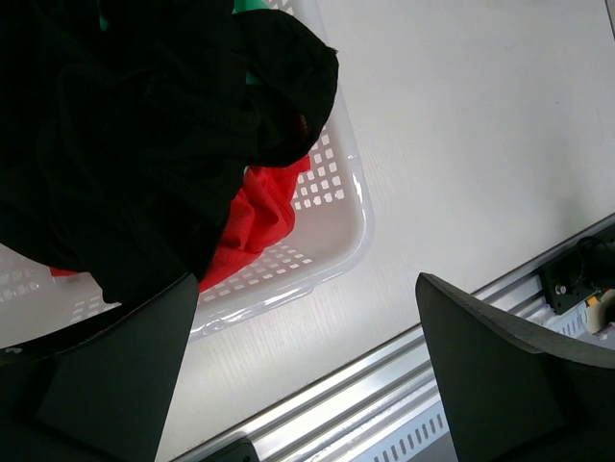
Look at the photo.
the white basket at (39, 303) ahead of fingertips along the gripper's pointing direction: 5.5cm
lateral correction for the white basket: left 19.9cm
